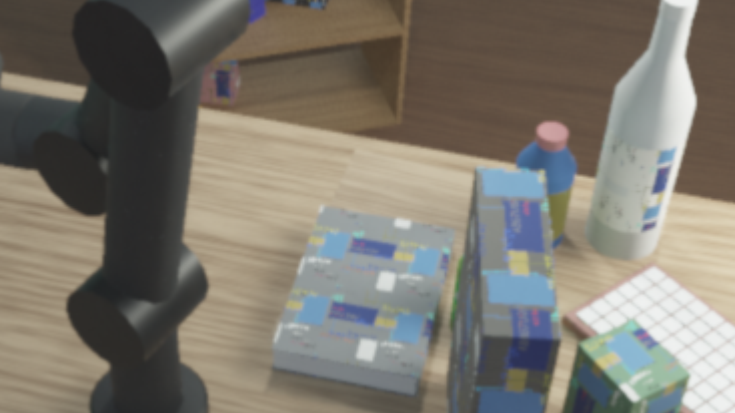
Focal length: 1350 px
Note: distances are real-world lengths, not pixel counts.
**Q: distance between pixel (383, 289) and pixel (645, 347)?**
0.28 m.

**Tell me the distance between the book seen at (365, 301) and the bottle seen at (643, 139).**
0.31 m.

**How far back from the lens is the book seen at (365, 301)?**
1.34 m.

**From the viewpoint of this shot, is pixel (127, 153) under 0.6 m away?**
No.

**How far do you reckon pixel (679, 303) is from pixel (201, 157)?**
0.55 m.

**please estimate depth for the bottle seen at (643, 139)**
1.33 m.

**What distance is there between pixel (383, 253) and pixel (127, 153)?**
0.47 m.

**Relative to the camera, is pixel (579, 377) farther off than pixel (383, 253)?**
No.

